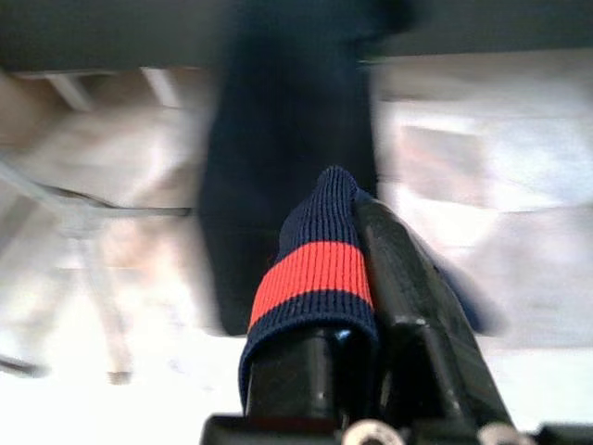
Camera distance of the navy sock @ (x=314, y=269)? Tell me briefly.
Estimated at 6.1 cm.
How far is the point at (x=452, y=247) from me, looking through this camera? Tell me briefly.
Roughly 84.8 cm.
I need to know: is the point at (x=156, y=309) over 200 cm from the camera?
no
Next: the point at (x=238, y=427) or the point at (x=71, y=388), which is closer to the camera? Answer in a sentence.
The point at (x=238, y=427) sits closer.
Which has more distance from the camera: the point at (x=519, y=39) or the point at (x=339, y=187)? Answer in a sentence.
My answer is the point at (x=519, y=39).
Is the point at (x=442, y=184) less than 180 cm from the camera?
yes
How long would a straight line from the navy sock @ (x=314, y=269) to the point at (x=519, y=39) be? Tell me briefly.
Looks like 101.3 cm.
